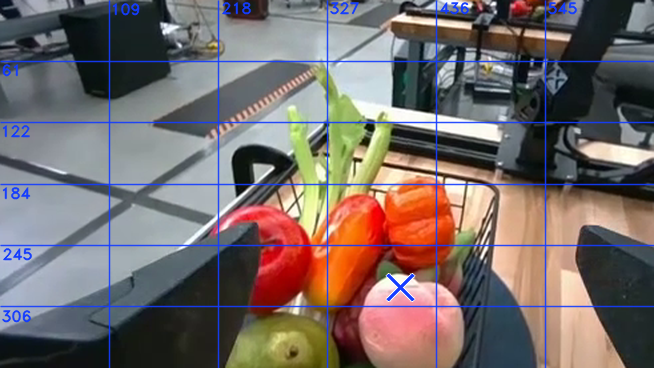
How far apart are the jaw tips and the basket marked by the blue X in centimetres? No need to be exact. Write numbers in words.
Twenty-one centimetres.
